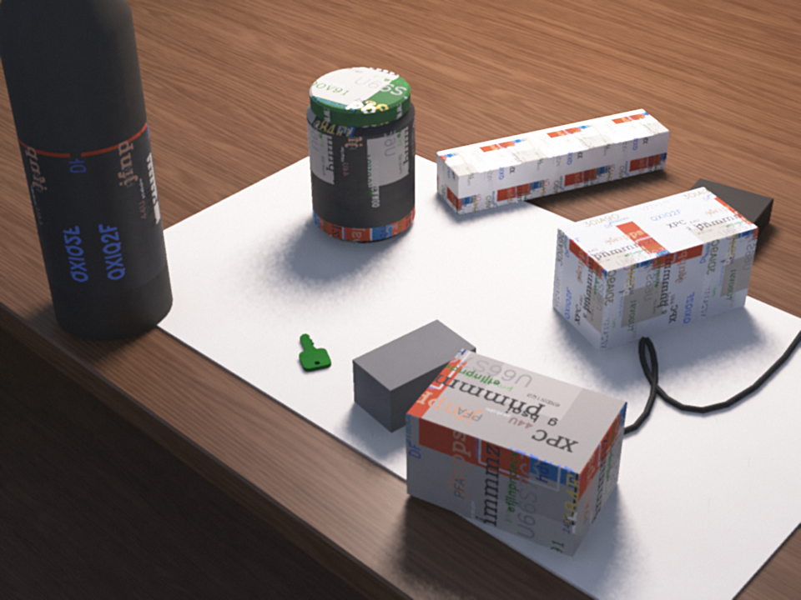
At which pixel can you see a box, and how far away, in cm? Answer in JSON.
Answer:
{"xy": [652, 267], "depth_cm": 87.4}

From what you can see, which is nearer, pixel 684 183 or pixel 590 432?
pixel 590 432

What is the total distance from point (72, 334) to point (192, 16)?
0.60m

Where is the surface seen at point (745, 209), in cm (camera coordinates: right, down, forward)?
(27.9, -7.3, 101.2)

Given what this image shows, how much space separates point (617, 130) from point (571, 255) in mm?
238

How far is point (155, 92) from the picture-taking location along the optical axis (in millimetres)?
1256

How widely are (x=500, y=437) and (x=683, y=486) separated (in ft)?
0.46

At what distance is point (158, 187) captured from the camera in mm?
1100

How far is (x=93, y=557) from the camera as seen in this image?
192.5 centimetres

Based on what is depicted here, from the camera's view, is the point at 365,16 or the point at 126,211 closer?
the point at 126,211

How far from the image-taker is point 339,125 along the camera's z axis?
0.96 meters

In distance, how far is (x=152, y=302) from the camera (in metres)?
0.92

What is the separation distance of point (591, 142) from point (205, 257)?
343mm

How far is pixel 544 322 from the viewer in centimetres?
92.6

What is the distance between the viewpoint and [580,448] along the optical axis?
716mm

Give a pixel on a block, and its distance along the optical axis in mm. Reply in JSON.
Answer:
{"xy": [403, 371], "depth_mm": 824}

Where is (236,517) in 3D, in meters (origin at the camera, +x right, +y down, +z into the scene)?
(-0.260, 0.347, 1.989)

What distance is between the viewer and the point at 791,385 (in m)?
0.86

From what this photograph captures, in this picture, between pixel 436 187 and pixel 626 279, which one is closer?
pixel 626 279
